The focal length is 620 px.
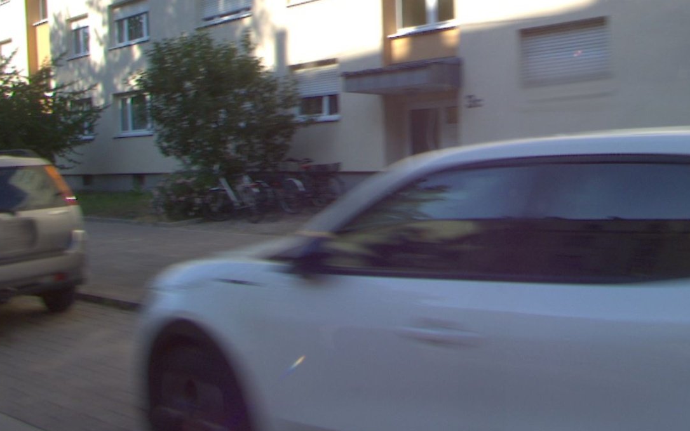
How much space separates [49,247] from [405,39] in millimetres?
8947

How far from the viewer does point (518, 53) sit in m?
11.0

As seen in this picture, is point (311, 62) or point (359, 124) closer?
point (359, 124)

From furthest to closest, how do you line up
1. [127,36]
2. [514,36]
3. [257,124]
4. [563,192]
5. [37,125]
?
[127,36], [37,125], [257,124], [514,36], [563,192]

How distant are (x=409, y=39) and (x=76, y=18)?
50.2 feet

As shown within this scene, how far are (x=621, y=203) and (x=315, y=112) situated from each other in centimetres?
1298

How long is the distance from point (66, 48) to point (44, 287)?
20164 millimetres

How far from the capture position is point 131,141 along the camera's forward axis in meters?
21.1

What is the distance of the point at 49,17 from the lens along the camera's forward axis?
2661 cm

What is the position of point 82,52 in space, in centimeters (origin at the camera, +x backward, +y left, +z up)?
(-2410, 934, 574)

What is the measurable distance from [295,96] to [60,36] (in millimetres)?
14145

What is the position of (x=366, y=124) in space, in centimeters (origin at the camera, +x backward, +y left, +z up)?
(-1383, -51, 195)

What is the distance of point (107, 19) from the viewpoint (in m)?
21.7

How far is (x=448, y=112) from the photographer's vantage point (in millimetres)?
13123

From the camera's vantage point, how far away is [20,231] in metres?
6.09

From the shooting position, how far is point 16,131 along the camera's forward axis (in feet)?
62.7

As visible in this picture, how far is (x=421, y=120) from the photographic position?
1439 centimetres

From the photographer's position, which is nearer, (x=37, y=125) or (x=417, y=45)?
(x=417, y=45)

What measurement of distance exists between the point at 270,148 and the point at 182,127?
6.73ft

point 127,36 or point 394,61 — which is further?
point 127,36

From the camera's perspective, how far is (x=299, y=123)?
47.9ft

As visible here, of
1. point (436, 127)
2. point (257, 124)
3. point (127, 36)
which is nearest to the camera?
point (436, 127)

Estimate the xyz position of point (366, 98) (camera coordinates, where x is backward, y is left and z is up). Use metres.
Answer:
(-13.76, -0.51, 2.50)
